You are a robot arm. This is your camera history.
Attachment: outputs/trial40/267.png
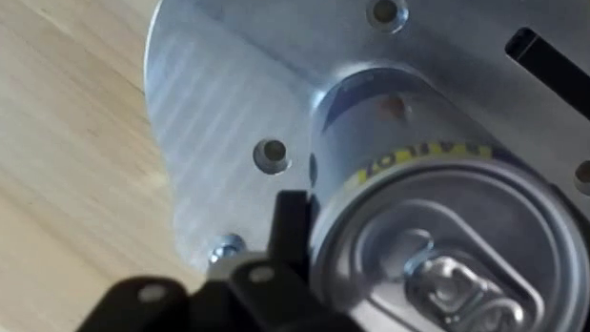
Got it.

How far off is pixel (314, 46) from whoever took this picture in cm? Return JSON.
{"result_cm": 25.8}

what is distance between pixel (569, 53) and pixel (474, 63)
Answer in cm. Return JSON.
{"result_cm": 3.4}

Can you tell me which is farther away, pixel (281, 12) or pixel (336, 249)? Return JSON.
{"result": "pixel (281, 12)"}

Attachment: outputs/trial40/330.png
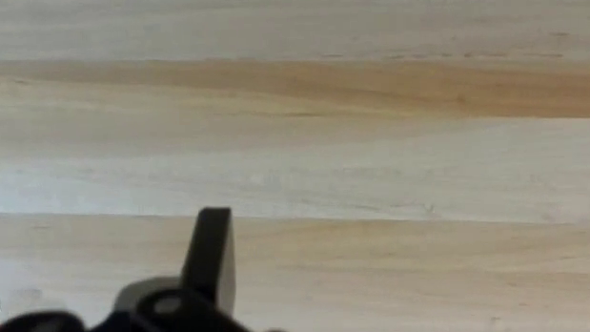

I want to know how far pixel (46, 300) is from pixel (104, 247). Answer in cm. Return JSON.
{"result_cm": 6.1}

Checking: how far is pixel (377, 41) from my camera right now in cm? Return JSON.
{"result_cm": 42.3}

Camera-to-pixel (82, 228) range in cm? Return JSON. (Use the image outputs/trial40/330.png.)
{"result_cm": 47.1}

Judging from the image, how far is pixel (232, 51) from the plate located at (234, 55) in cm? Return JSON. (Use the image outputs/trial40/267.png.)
{"result_cm": 0.2}

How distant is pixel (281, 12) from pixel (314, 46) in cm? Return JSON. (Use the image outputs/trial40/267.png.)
{"result_cm": 1.7}

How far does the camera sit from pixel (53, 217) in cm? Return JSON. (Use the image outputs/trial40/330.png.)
{"result_cm": 47.1}

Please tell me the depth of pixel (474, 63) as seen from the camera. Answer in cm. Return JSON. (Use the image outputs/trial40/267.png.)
{"result_cm": 25.6}

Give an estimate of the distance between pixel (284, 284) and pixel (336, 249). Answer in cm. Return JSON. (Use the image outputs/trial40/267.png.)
{"result_cm": 1.7}

